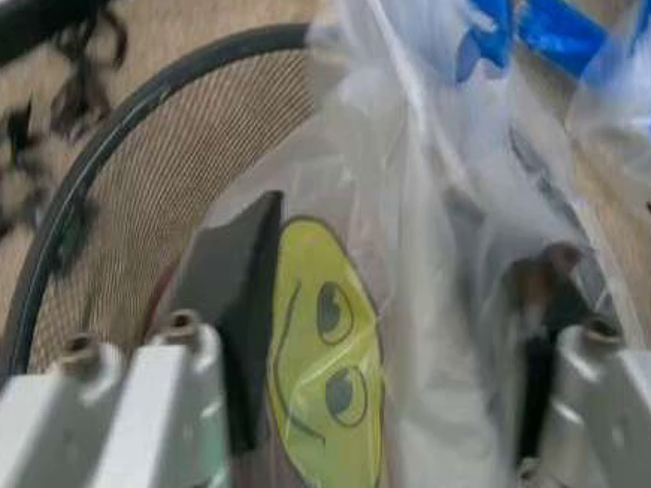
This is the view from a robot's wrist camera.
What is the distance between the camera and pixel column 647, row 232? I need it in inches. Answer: 21.0 inches.
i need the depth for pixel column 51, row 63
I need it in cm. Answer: 47.0 centimeters.
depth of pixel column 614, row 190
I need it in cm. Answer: 54.5 centimeters.
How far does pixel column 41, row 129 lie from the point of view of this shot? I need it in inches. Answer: 17.8 inches.
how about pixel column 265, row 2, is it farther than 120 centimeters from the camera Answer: Nope.
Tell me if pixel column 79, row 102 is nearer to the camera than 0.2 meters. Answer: Nope.
